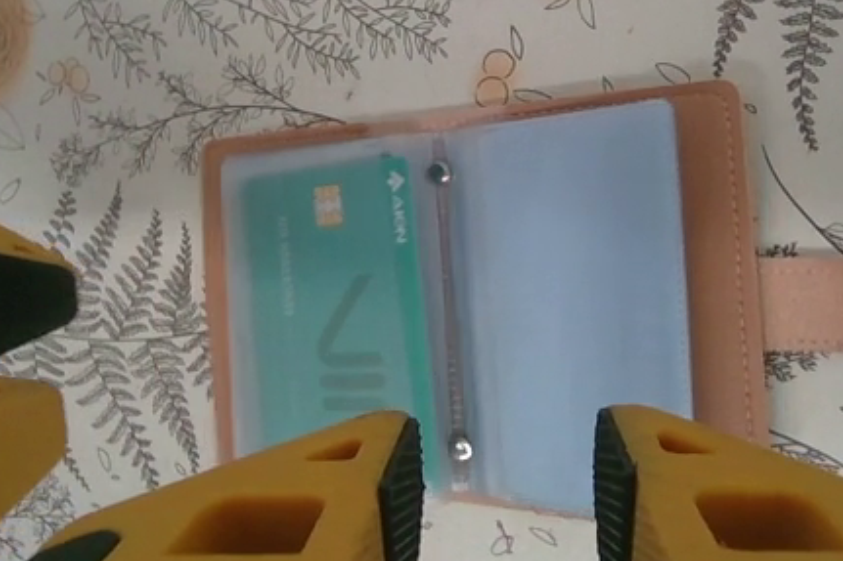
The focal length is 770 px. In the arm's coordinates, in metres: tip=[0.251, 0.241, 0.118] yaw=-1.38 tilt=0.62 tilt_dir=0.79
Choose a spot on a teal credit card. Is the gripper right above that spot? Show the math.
Teal credit card: pixel (327, 305)
Going straight down, the gripper lands at: (661, 323)
Gap right in the picture ≈ -0.090 m
Gap up in the picture ≈ 0.001 m
Picture right, in the arm's axes = (cos(yaw), sin(yaw)) = (cos(-1.38), sin(-1.38)) = (0.190, -0.982)
Picture up, in the arm's axes = (-sin(yaw), cos(yaw)) = (0.982, 0.190)
Move = gap right · picture right + gap up · picture up = -0.090 · (0.190, -0.982) + 0.001 · (0.982, 0.190) = (-0.016, 0.089) m
New position = tip + move = (0.251, 0.241) + (-0.016, 0.089) = (0.235, 0.330) m
Distance to move = √((-0.016)² + 0.089²) = 0.090 m
Lined up (within 0.02 m)? 0.090 ≥ 0.02, so no
